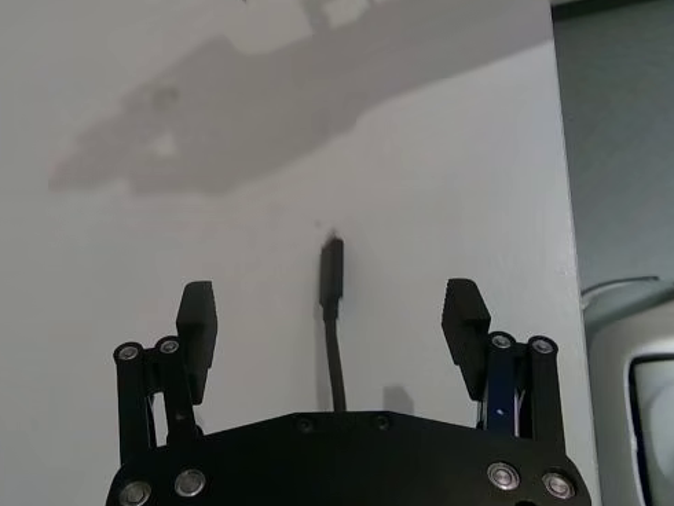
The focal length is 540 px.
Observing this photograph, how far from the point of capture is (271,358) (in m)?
0.22

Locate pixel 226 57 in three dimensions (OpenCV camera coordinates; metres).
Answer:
(-0.063, -0.112, 0.302)

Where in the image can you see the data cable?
(336, 356)

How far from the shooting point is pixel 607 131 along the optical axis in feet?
3.39

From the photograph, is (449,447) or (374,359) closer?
(449,447)

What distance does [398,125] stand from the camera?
251 millimetres

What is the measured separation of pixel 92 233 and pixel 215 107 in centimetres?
9.1

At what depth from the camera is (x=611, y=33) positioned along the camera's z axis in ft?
3.70

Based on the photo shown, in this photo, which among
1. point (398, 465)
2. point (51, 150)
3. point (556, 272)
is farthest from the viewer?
point (51, 150)

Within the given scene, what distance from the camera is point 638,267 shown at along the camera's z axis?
91.7cm

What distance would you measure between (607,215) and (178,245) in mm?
901

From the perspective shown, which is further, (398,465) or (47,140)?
(47,140)

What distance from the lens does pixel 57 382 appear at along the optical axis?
0.23 metres

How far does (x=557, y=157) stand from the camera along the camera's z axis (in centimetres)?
22.3

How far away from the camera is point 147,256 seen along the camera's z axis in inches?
10.00

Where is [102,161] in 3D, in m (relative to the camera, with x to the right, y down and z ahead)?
(-0.127, -0.049, 0.285)

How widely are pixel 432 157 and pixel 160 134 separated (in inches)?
5.82

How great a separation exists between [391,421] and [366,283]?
11.7 centimetres
